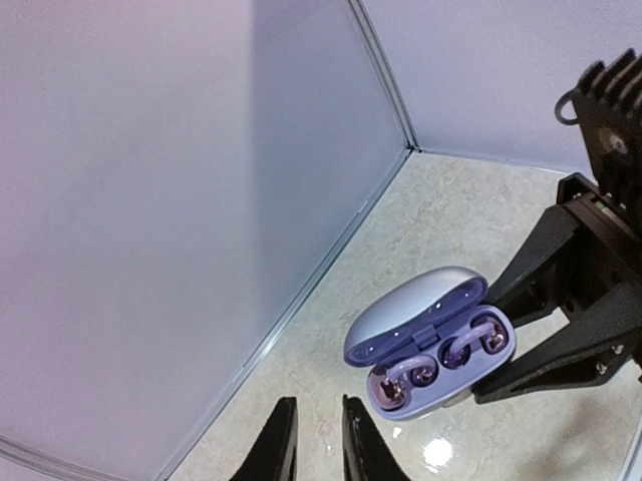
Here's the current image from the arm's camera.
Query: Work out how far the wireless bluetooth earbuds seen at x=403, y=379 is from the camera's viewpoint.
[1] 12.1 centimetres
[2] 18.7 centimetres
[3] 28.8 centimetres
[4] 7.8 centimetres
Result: [1] 12.1 centimetres
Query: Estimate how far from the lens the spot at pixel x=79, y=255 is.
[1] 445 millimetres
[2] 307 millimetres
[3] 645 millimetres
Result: [1] 445 millimetres
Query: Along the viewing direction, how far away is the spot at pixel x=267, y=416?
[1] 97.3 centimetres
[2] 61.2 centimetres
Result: [2] 61.2 centimetres
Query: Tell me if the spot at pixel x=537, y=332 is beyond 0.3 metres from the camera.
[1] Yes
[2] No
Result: [1] Yes
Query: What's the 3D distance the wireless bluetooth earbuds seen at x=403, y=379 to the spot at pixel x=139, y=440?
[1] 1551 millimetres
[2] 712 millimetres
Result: [2] 712 millimetres
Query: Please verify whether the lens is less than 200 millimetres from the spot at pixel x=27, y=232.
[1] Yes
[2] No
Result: [2] No
